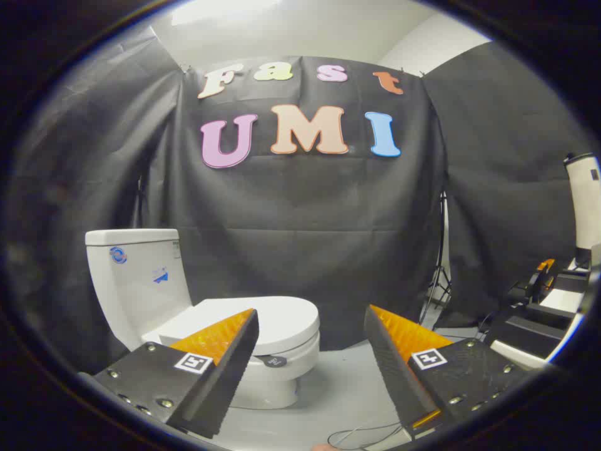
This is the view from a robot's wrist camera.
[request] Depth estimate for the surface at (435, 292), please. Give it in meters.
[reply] Estimated at 0.955 m.
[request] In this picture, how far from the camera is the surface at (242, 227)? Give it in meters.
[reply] That's 0.871 m.
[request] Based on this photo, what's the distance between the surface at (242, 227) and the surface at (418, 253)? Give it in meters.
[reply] Roughly 0.836 m in a straight line.
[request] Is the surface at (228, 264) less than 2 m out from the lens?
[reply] Yes.
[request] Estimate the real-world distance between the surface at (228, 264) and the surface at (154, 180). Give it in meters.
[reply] Roughly 0.648 m.
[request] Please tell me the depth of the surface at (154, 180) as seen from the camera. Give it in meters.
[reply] 0.859 m, roughly.
